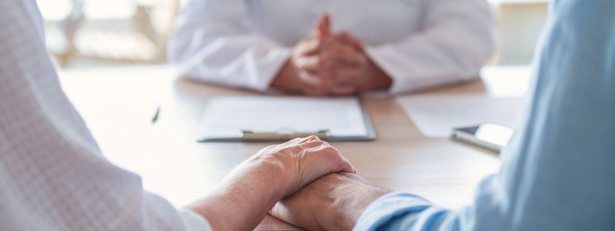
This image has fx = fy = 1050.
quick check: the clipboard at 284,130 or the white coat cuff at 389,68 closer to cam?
The clipboard
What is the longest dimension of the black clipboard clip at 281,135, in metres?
0.11 meters
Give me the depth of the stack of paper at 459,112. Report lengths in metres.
1.52 meters
